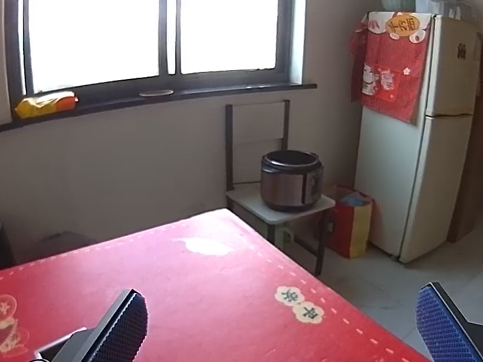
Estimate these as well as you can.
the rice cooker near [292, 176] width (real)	0.26m
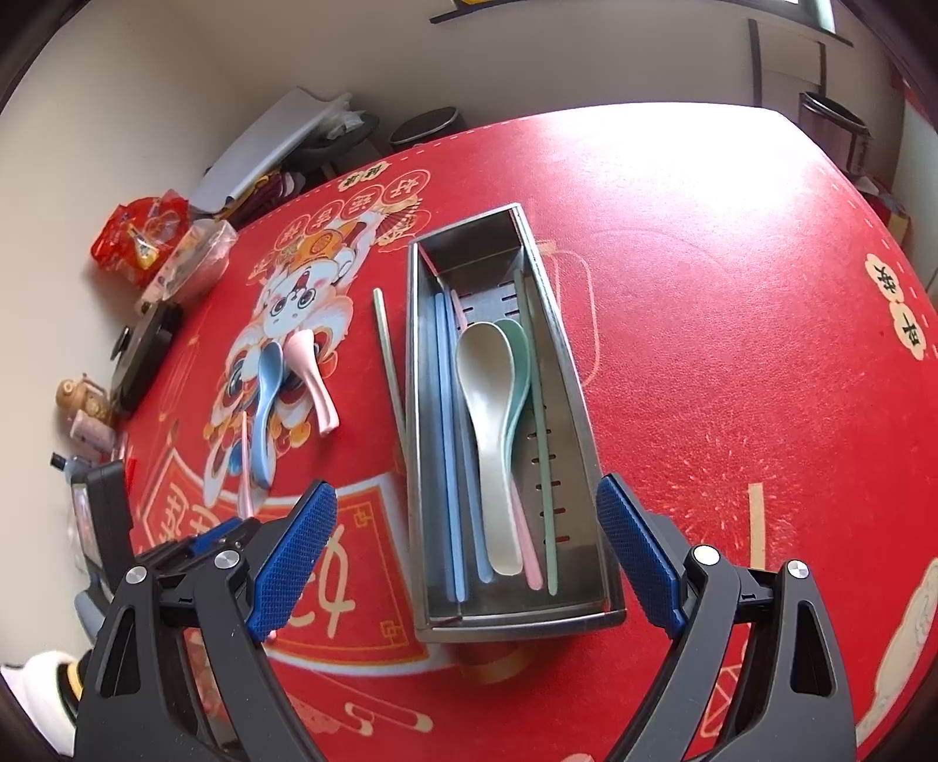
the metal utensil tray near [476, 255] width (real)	0.09m
